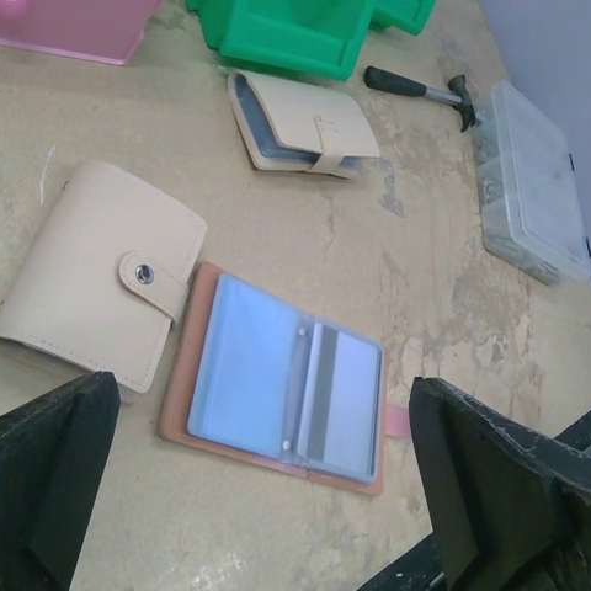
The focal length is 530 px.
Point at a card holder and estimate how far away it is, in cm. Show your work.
Position in the image: (291, 372)
Edges: (276, 459), (313, 317)
Span in the image = sqrt((313 - 276)**2 + (459 - 317)**2) = 147 px
True span ~ 9.4 cm
Depth = focal length * true span / span in the image = 530 * 9.4 / 147 = 33.9 cm
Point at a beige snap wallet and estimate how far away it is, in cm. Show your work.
Position in the image: (91, 308)
Edges: (32, 245), (181, 312)
Span in the image = sqrt((181 - 32)**2 + (312 - 245)**2) = 163 px
True span ~ 7.6 cm
Depth = focal length * true span / span in the image = 530 * 7.6 / 163 = 24.7 cm
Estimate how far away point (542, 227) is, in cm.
52.6
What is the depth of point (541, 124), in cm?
60.4
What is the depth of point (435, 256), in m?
0.473
